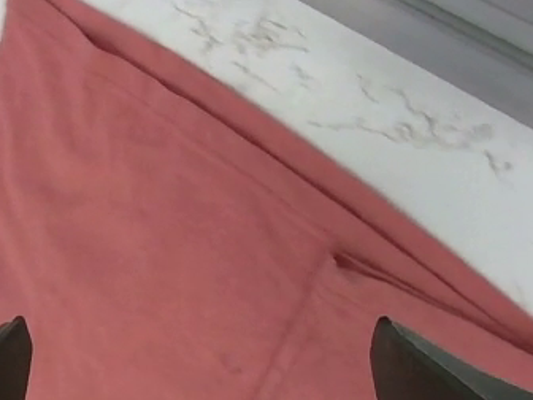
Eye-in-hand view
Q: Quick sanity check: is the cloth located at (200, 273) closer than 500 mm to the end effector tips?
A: yes
